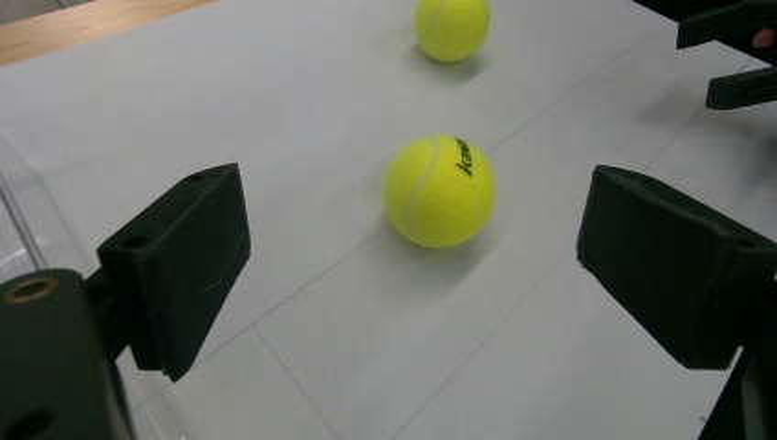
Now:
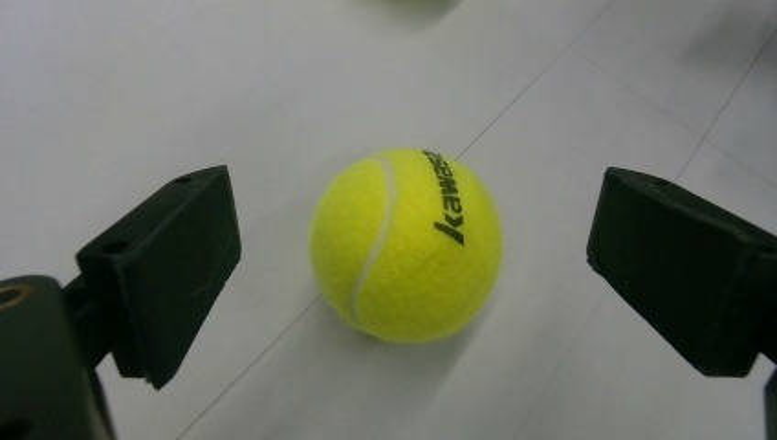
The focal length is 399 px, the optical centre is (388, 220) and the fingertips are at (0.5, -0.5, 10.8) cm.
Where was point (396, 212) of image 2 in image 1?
[436, 157]
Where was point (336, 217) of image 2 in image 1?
[403, 161]
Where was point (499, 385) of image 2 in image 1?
[493, 293]
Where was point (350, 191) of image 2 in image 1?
[411, 149]
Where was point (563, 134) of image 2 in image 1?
[547, 157]
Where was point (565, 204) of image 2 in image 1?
[545, 197]
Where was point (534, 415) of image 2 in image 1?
[515, 313]
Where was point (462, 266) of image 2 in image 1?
[470, 188]
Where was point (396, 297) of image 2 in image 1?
[433, 200]
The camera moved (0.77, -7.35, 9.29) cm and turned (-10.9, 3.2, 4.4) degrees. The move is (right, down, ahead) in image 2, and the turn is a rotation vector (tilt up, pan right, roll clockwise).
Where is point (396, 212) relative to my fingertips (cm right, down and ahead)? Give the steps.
Same point in image 1: (436, 157)
Lens distortion: small
Without the rotation = (436, 157) rotated by (10.9, -3.2, -4.4) degrees = (407, 73)
Shift in y = 73 − 212 = -139 px
Pixels from centre = 73 − 220 = -147 px
Depth = (focal length × move down − pixels from centre × move ahead) ÷ shift = (399 × (-7.35) − (-147) × 9.29) ÷ (-139) = (-2932.65 − (-1365.63)) ÷ (-139) = -1567.02 ÷ (-139) = 11.3 cm
Right of the camera = (x − centre x) × depth ÷ focal length = (396 − 388) × 11.3 ÷ 399 = 0.2 cm
Down from the camera = (y − centre y) × depth ÷ focal length = (212 − 220) × 11.3 ÷ 399 = -0.2 cm
Offset = (right, down, depth) − fingertips = (0.2, -0.2, 11.3) − (0.5, -0.5, 10.8) = (-0.3, 0.3, 0.5) cm
If I closed now, would that point be between the fingertips? yes
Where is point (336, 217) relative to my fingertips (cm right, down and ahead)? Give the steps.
Same point in image 1: (403, 161)
Lens distortion: small
Without the rotation = (403, 161) rotated by (10.9, -3.2, -4.4) degrees = (373, 80)
Shift in y = 80 − 217 = -137 px
Pixels from centre = 80 − 220 = -140 px
Depth = (focal length × move down − pixels from centre × move ahead) ÷ shift = (399 × (-7.35) − (-140) × 9.29) ÷ (-137) = (-2932.65 − (-1300.6)) ÷ (-137) = -1632.05 ÷ (-137) = 11.9 cm
Right of the camera = (x − centre x) × depth ÷ focal length = (336 − 388) × 11.9 ÷ 399 = -1.6 cm
Down from the camera = (y − centre y) × depth ÷ focal length = (217 − 220) × 11.9 ÷ 399 = -0.1 cm
Offset = (right, down, depth) − fingertips = (-1.6, -0.1, 11.9) − (0.5, -0.5, 10.8) = (-2.1, 0.4, 1.1) cm
If I closed now, would that point be between the fingertips? maybe
